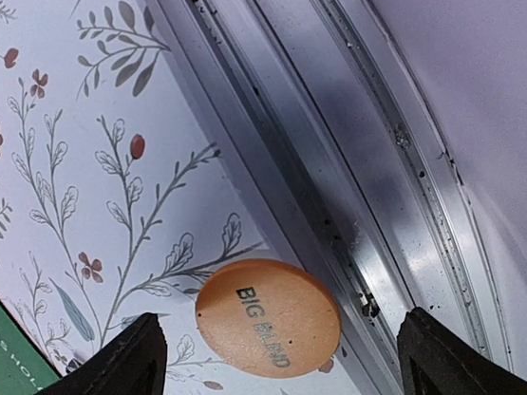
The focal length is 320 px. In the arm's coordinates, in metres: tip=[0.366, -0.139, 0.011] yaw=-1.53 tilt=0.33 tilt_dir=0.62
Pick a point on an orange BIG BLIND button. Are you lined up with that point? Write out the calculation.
Orange BIG BLIND button: pixel (267, 316)
Where the gripper would land: (282, 330)
Gap right in the picture: about -0.004 m
Gap up in the picture: about 0.009 m
Picture right, in the arm's axes = (cos(yaw), sin(yaw)) = (cos(-1.53), sin(-1.53)) = (0.041, -0.999)
Picture up, in the arm's axes = (-sin(yaw), cos(yaw)) = (0.999, 0.041)
Move = gap right * picture right + gap up * picture up = -0.004 * (0.041, -0.999) + 0.009 * (0.999, 0.041) = (0.009, 0.004) m
New position = tip + move = (0.366, -0.139) + (0.009, 0.004) = (0.375, -0.135) m
Distance to move = sqrt(0.009^2 + 0.004^2) = 0.010 m
Lined up (within 0.02 m)? 0.010 < 0.02, so yes
